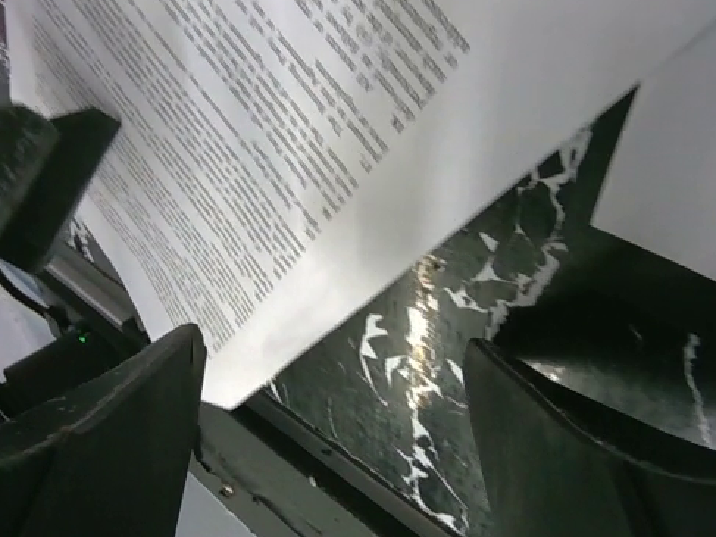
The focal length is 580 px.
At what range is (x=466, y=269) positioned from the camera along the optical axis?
0.144 metres

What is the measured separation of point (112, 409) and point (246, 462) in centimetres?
25.0

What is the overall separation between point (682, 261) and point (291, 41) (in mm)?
103

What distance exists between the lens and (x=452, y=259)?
0.146 m

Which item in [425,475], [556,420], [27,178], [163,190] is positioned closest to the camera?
[556,420]

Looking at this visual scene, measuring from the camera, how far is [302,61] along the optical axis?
14.8 cm

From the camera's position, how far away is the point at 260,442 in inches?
11.59

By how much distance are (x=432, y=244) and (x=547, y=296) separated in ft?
0.103

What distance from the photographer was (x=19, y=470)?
63 mm

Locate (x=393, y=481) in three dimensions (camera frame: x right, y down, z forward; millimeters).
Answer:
(14, 83, 222)

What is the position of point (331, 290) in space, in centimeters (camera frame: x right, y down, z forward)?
(-0.9, 0.7, 18.9)

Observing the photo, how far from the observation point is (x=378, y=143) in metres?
0.144

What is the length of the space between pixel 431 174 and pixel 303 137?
44mm

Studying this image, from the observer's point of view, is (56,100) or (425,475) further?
(56,100)

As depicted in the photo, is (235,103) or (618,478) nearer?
(618,478)

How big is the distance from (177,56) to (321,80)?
2.58 inches

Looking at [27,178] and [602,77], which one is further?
[27,178]

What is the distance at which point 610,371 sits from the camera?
12.9 cm

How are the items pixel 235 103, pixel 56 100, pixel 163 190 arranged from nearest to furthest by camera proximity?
pixel 235 103
pixel 163 190
pixel 56 100

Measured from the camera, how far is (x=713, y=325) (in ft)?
0.355

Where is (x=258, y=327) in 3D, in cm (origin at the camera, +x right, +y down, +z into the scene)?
(-4.2, 2.4, 23.7)

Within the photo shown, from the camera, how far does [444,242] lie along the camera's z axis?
144mm
